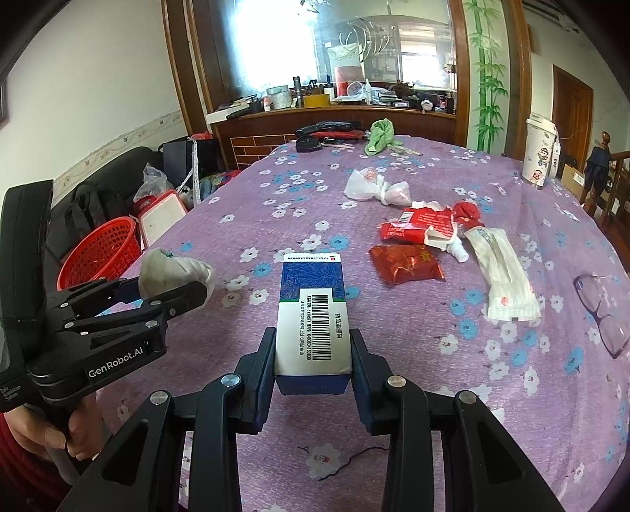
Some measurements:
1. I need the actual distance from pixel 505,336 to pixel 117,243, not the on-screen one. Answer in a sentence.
Measured point to point, pixel 505,336 and pixel 117,243 are 662 mm apart.
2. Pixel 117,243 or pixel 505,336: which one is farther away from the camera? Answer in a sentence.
Checking pixel 117,243 against pixel 505,336, the farther from the camera turns out to be pixel 117,243.
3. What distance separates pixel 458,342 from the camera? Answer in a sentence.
From where the picture was taken, pixel 458,342 is about 173 mm away.
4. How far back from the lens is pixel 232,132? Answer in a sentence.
From where the picture was taken, pixel 232,132 is about 1078 mm away.
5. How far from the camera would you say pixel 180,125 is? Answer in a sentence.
Pixel 180,125 lies at roughly 1323 mm from the camera.
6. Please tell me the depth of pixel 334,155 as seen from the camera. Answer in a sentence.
Measured from the camera, pixel 334,155 is 535 mm away.
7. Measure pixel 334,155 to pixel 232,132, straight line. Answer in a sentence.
Measured point to point, pixel 334,155 and pixel 232,132 are 849 mm apart.
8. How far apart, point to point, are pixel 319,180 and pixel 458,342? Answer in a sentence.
The distance from pixel 319,180 to pixel 458,342 is 357 mm.
